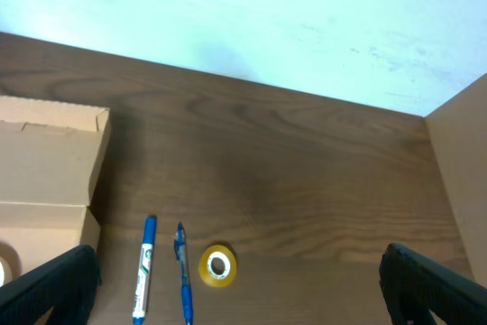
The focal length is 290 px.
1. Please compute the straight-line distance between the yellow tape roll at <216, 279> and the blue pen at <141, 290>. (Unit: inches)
4.1
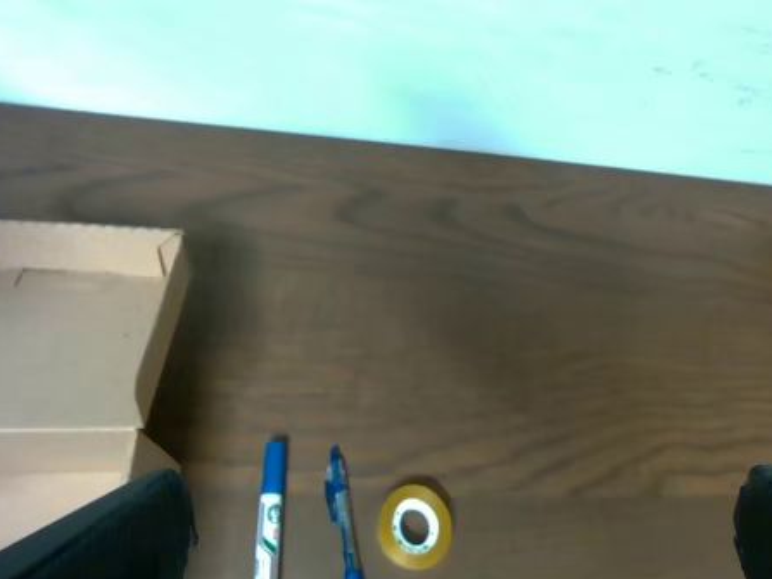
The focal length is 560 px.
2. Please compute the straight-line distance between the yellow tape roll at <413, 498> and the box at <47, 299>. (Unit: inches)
11.4
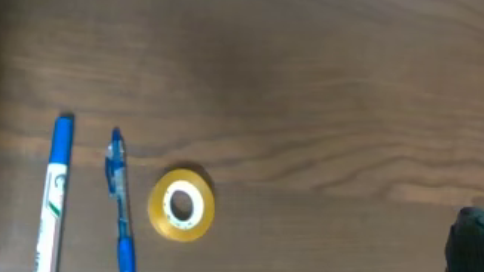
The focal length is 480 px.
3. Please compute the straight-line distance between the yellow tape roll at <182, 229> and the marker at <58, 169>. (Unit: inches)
4.4
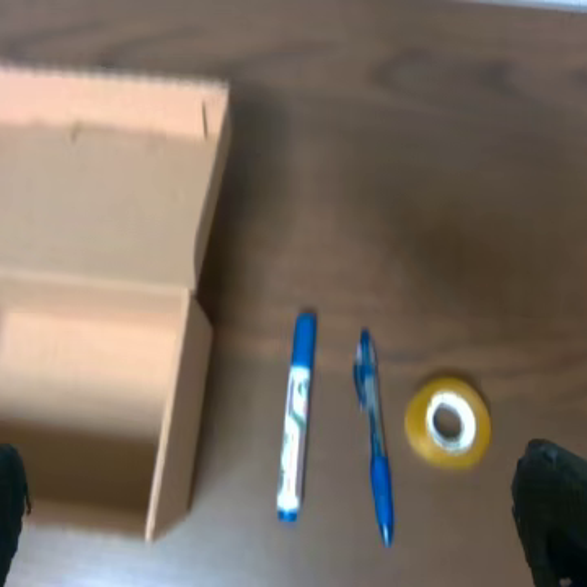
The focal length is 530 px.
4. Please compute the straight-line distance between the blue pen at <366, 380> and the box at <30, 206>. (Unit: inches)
10.0
